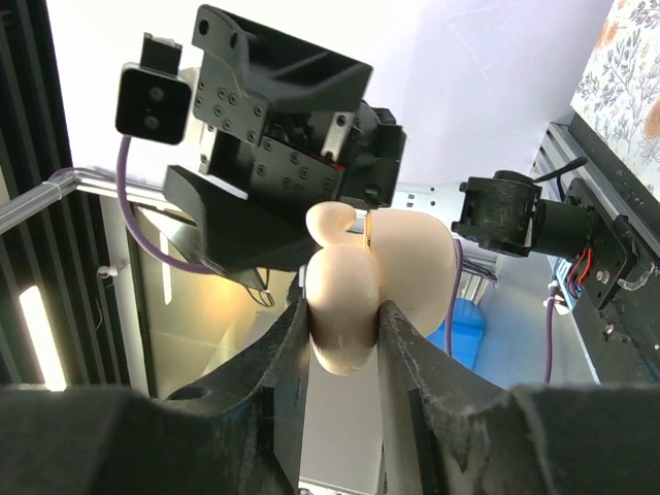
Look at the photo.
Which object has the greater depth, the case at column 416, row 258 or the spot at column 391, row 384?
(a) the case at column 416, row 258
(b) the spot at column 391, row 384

(a)

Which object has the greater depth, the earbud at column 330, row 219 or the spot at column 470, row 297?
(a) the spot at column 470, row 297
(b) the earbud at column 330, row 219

(a)

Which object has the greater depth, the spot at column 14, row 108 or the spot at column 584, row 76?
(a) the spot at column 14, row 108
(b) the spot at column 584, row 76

(a)

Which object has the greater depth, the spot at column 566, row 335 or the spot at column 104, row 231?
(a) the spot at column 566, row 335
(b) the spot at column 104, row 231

(b)

